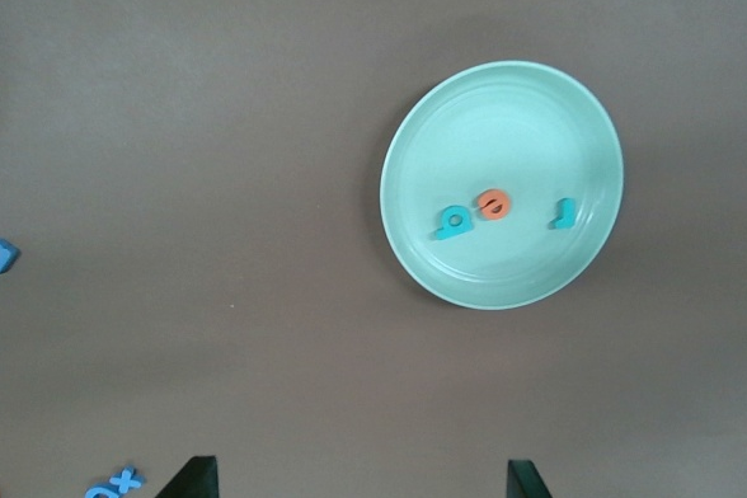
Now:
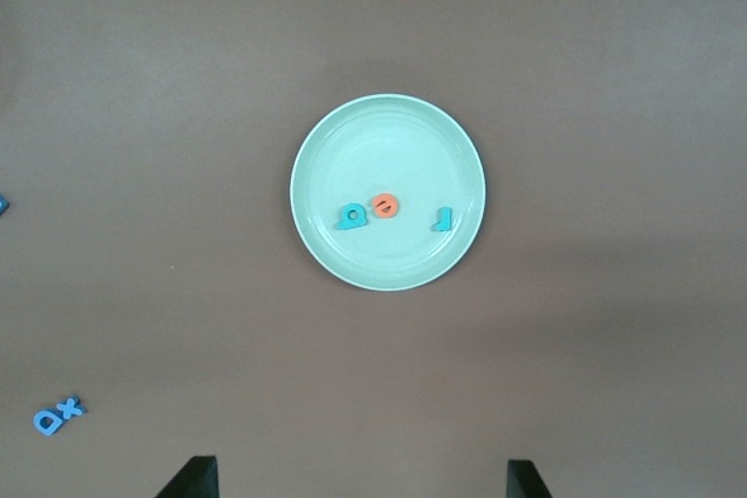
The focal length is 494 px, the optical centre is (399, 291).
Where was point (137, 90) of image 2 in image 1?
[167, 88]
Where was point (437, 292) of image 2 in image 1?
[556, 301]
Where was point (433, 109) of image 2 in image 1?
[559, 76]
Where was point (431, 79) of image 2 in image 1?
[546, 36]
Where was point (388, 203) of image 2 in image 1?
[498, 202]
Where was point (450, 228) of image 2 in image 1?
[574, 223]
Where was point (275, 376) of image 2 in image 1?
[366, 418]
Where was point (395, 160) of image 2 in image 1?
[505, 146]
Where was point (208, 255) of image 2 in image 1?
[276, 287]
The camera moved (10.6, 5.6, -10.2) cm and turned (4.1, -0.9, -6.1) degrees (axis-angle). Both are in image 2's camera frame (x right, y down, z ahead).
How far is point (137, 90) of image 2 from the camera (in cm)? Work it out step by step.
In image 1: (167, 88)
Lens distortion: small
With the camera's turn undone = (167, 88) rotated by (-4.1, 0.9, 6.1) degrees = (203, 107)
Disparity in x = 203 - 137 = 66 px
Pixels from centre = 203 - 399 = -196 px
Depth = (focal length * move right - pixels from centre * move ahead) / disparity = (494 * 10.6 - (-196) * (-10.2)) / 66 = (5236.4 - 1999.2) / 66 = 3237.2 / 66 = 49.0 cm
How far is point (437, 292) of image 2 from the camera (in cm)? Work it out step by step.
In image 1: (556, 301)
Lens distortion: small
With the camera's turn undone = (556, 301) rotated by (-4.1, 0.9, 6.1) degrees = (562, 354)
Disparity in x = 562 - 437 = 125 px
Pixels from centre = 562 - 399 = 163 px
Depth = (focal length * move right - pixels from centre * move ahead) / disparity = (494 * 10.6 - 163 * (-10.2)) / 125 = (5236.4 - (-1662.6)) / 125 = 6899 / 125 = 55.2 cm
